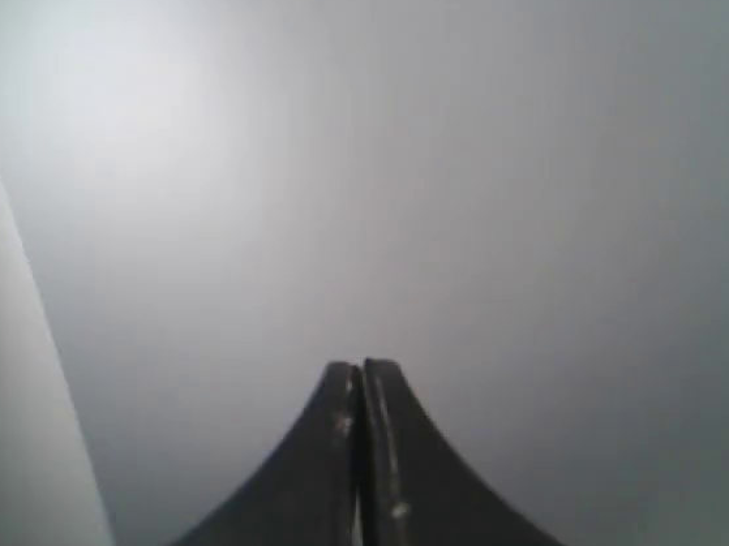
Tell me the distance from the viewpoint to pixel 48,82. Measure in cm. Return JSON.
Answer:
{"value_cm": 94.0}
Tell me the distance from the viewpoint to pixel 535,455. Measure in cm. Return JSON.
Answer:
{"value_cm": 95.6}
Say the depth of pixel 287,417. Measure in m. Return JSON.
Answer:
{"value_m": 1.037}
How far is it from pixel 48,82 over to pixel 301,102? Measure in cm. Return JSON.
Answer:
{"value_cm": 38.8}
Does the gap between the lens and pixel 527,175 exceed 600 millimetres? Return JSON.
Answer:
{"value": true}
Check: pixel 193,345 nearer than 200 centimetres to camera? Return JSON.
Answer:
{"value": true}
